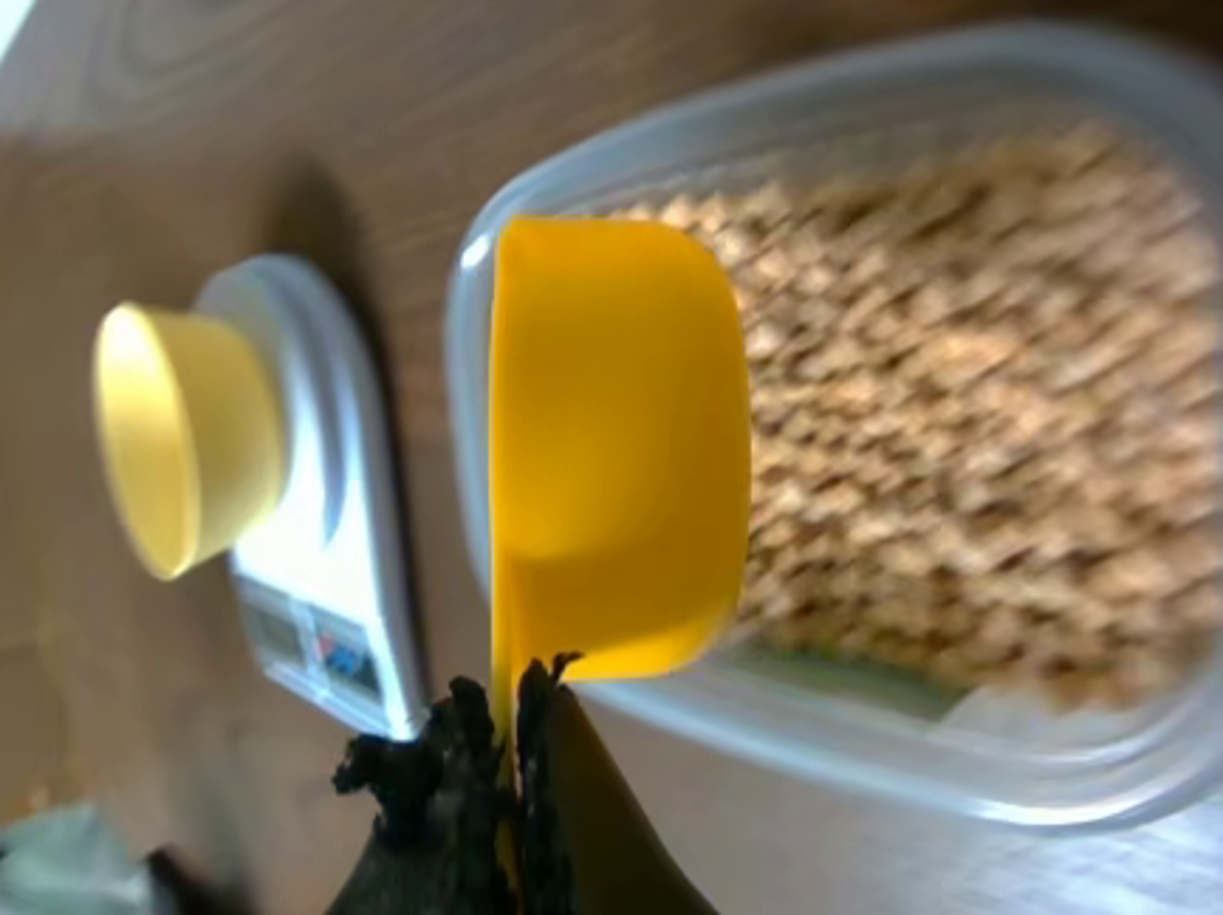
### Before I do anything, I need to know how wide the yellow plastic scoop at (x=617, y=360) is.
approx. 3.1 centimeters

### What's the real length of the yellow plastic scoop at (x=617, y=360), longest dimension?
approx. 5.6 centimeters

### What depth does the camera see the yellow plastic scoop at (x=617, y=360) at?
approx. 10.8 centimeters

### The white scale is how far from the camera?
approx. 42.3 centimeters

